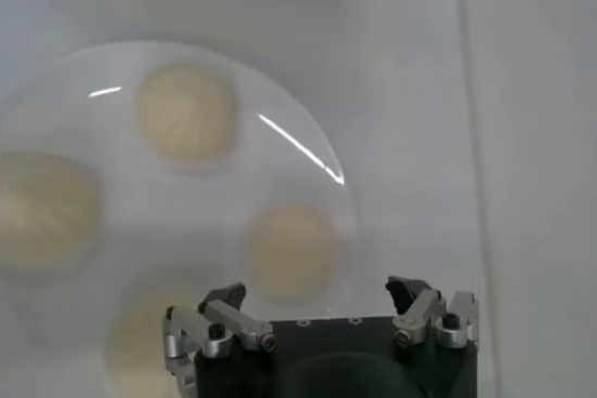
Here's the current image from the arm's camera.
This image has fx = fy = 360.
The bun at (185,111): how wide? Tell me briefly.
About 3 inches.
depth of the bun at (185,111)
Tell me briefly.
I'd say 12 inches.
